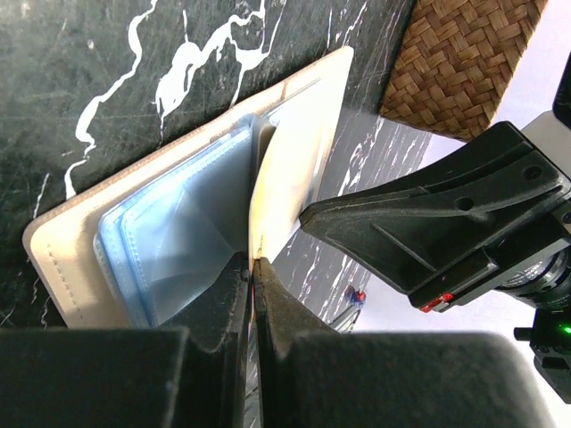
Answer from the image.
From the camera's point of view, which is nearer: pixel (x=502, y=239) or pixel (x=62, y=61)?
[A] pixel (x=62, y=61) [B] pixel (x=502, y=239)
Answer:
A
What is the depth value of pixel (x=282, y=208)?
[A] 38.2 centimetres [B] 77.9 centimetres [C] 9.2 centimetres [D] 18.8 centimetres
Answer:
D
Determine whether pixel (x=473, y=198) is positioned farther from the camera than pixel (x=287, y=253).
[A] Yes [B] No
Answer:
B
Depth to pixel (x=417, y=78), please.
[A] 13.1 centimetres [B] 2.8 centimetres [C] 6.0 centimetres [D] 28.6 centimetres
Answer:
D
